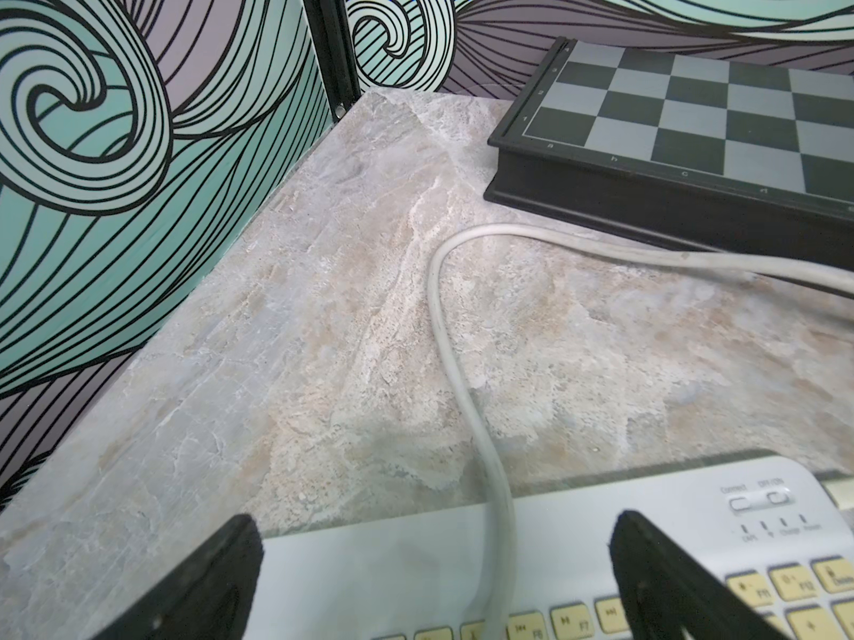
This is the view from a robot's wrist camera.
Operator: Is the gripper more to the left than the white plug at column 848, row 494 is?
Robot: yes
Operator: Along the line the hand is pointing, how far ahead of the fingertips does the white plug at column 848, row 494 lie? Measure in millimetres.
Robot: 44 millimetres
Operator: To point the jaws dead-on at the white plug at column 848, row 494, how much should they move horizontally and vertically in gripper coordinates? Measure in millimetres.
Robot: 178 millimetres to the right and 41 millimetres down
